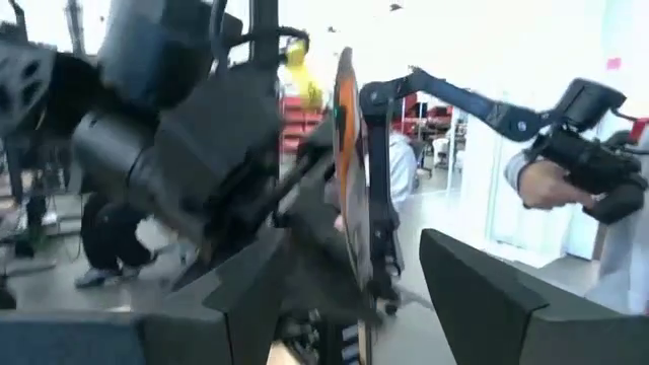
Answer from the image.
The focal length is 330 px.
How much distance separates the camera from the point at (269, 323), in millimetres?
About 81 mm.
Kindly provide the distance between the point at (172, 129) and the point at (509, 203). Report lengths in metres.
They're about 3.160 m apart.
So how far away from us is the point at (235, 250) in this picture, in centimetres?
Roughly 17.7 cm from the viewpoint.
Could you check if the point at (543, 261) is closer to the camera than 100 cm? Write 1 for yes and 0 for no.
0
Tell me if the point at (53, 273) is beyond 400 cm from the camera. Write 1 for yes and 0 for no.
0
